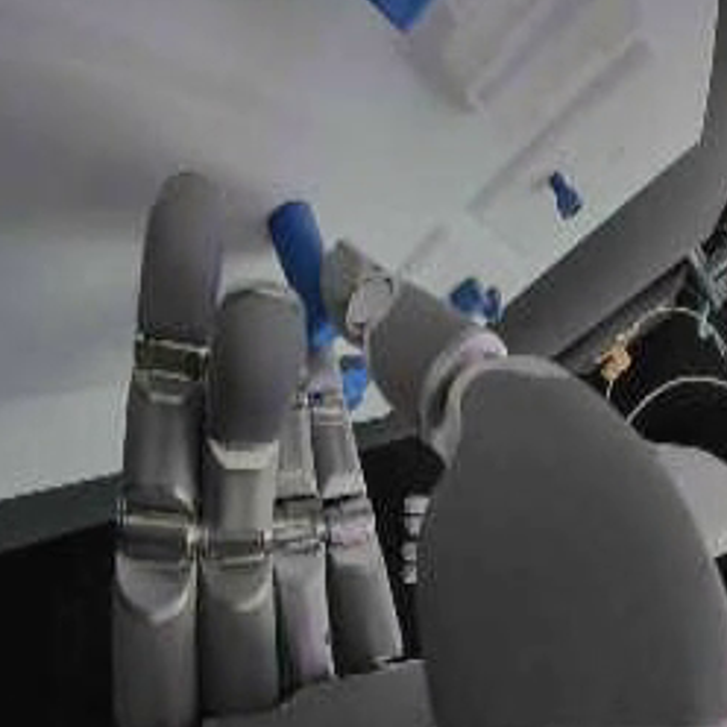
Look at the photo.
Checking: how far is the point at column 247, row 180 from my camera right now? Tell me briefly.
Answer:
Around 13 cm.
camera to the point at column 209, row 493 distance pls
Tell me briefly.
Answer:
About 8 cm.
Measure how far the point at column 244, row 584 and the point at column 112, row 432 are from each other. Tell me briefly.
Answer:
About 16 cm.
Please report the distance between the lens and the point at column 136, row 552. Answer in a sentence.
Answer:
Its depth is about 7 cm.
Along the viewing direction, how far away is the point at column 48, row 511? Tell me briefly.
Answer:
Somewhere near 24 cm.
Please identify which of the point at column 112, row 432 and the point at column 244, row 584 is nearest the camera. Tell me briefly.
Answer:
Should be the point at column 244, row 584.
